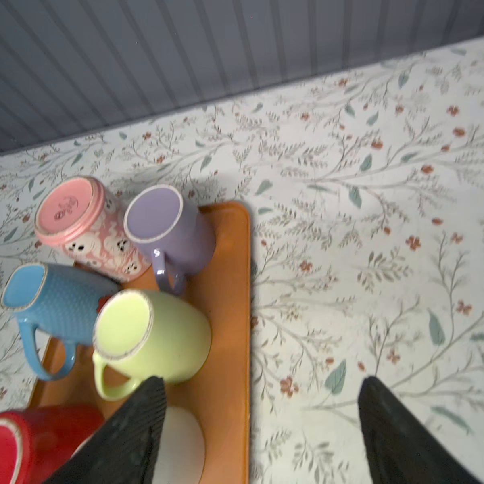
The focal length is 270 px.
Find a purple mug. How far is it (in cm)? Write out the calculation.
Pixel: (170, 232)
Edge pixels: (144, 190), (196, 273)
Span in the image = sqrt((196 - 144)^2 + (273 - 190)^2) = 98 px
True span ≈ 11.4 cm
Depth = focal length * true span / span in the image = 270 * 11.4 / 98 = 31.4 cm
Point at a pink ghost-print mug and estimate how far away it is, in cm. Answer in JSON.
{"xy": [79, 217], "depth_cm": 28.6}
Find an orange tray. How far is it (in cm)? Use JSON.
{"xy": [216, 394], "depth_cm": 29.0}
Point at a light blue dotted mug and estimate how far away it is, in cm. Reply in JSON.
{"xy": [55, 298], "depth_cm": 28.3}
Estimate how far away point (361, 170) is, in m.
0.379
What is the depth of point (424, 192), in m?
0.343
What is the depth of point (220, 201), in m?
0.410
